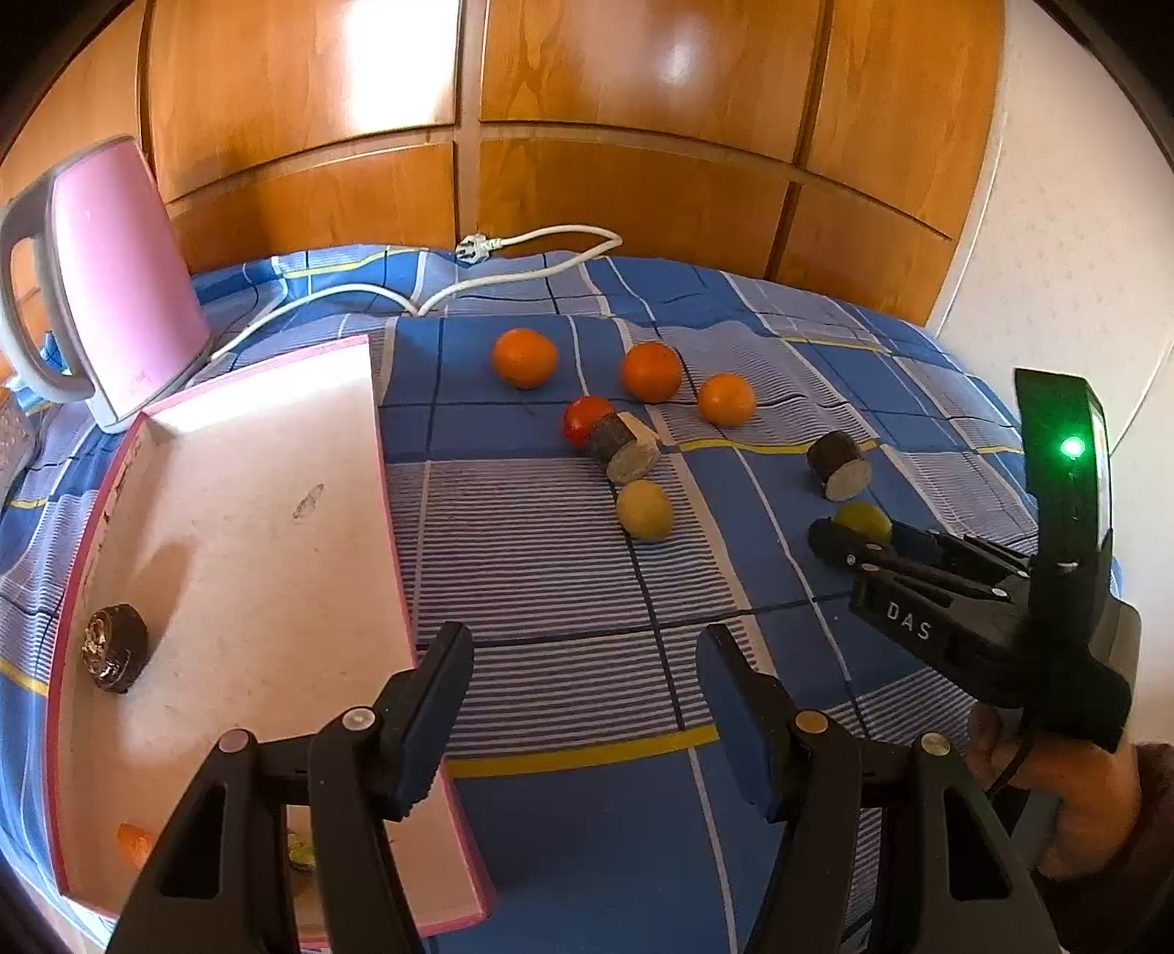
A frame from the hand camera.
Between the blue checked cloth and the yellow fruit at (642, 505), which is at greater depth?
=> the yellow fruit
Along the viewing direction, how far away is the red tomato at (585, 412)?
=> 9.1 inches
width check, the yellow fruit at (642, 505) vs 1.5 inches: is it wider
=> nope
